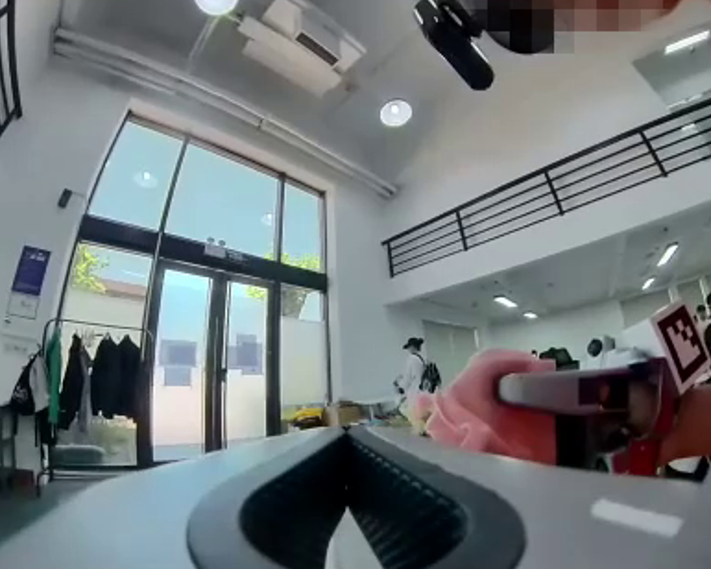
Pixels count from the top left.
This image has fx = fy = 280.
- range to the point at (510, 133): 4.007 m.
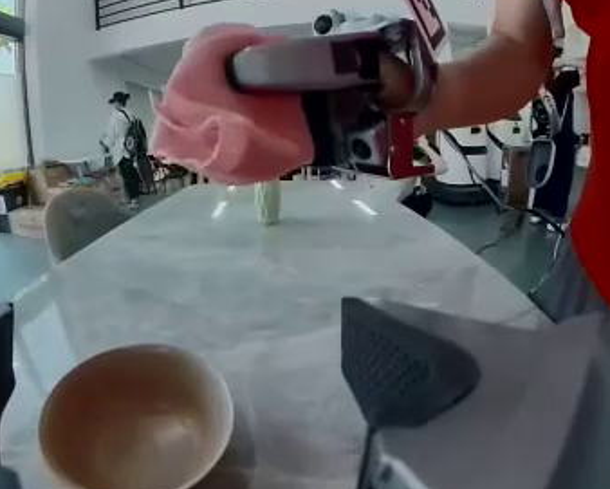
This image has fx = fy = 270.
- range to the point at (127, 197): 3.229 m.
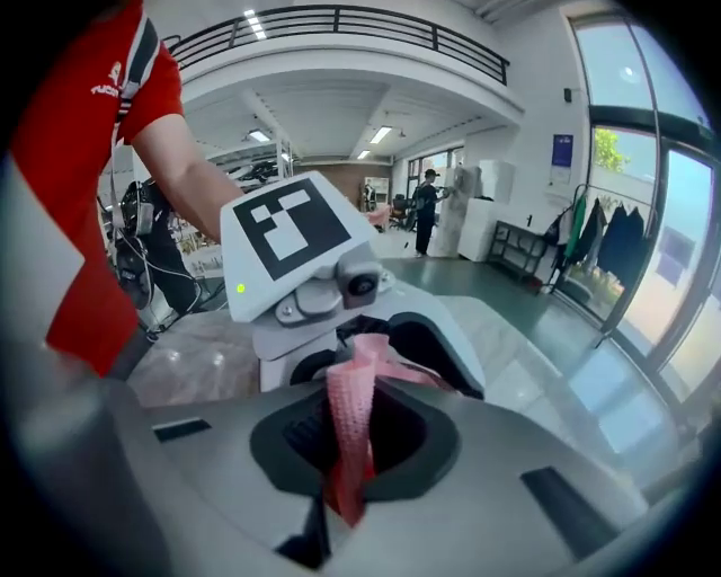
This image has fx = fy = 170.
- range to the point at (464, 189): 2.534 m.
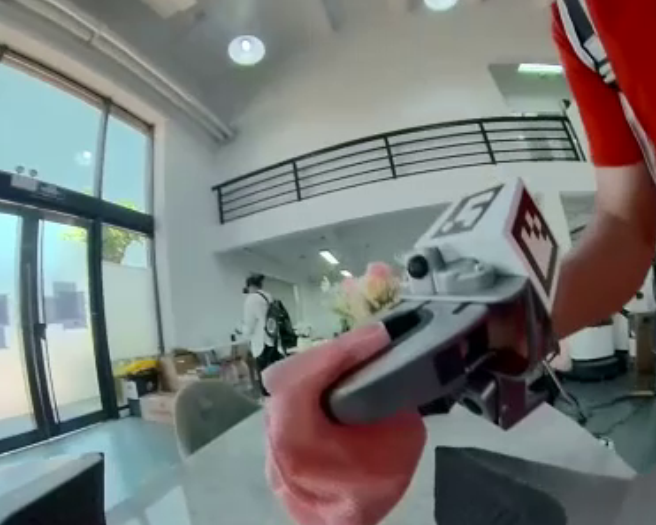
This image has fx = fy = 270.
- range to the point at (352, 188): 4.233 m.
